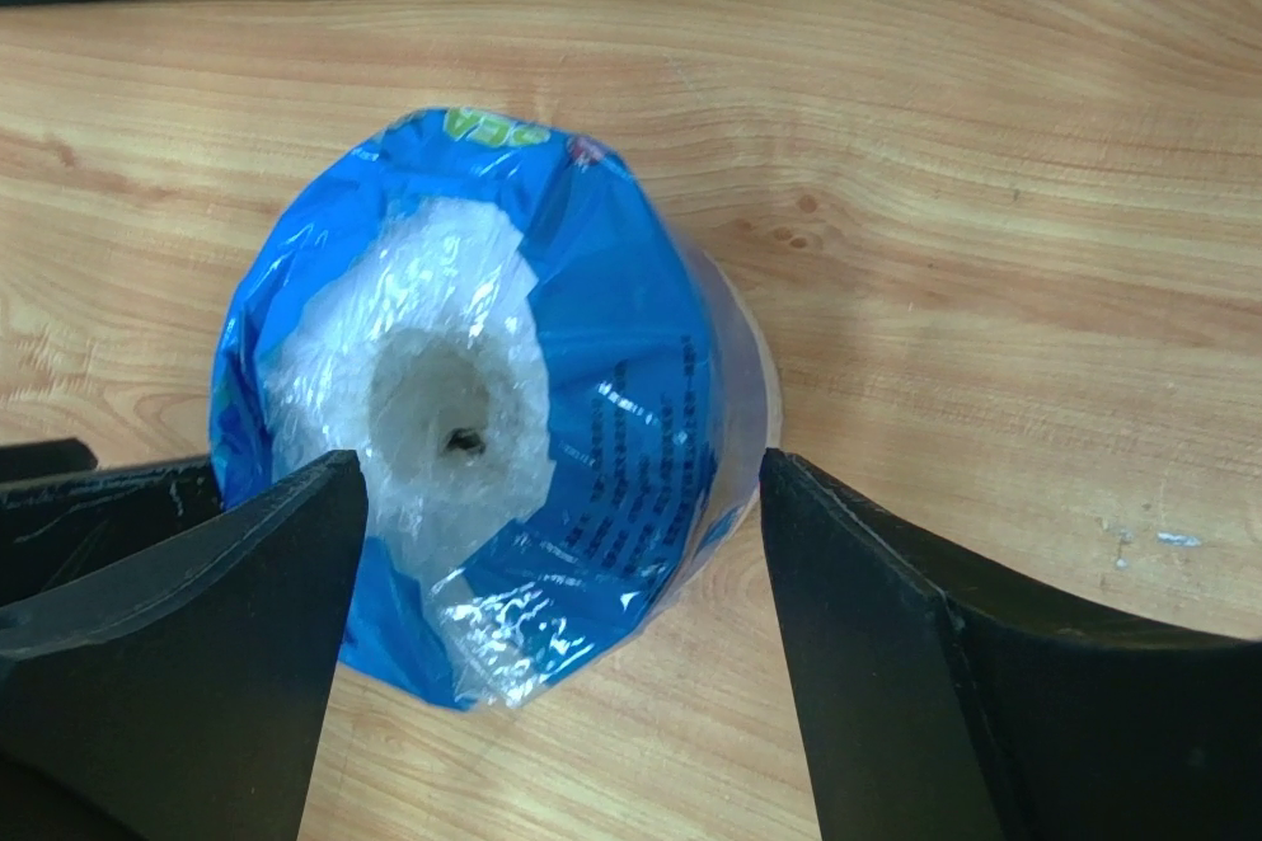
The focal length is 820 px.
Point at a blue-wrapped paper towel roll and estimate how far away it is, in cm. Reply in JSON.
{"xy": [484, 334], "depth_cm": 14.1}
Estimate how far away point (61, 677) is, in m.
0.064
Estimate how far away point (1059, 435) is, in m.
0.208
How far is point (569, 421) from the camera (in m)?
0.134
